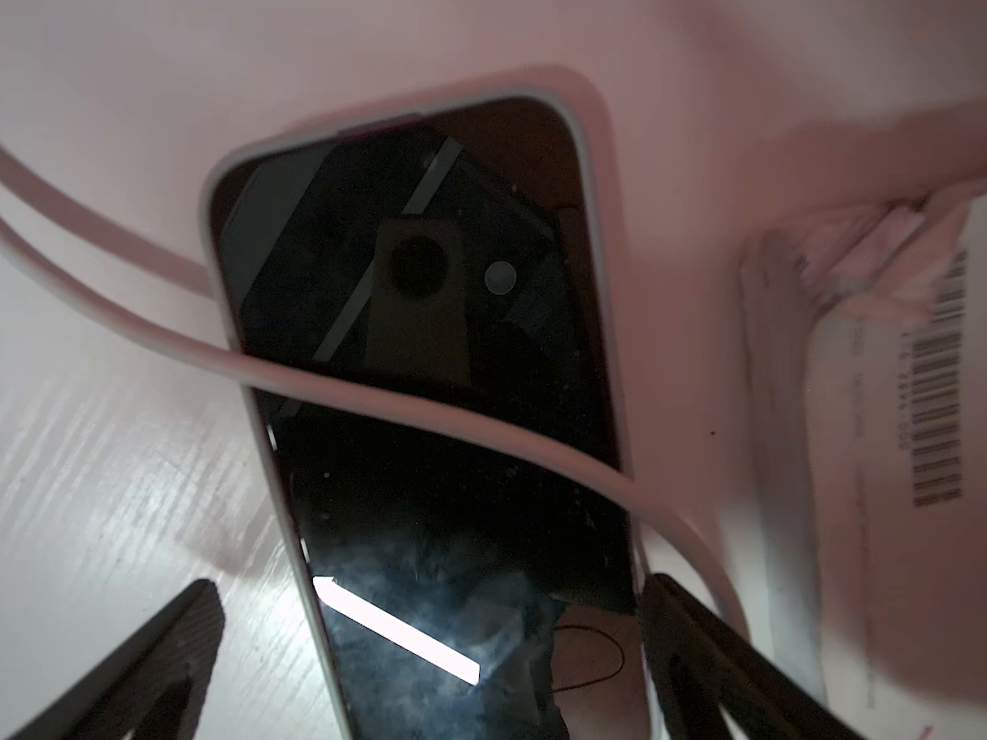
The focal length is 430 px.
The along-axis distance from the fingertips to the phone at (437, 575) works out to 0.006 m.
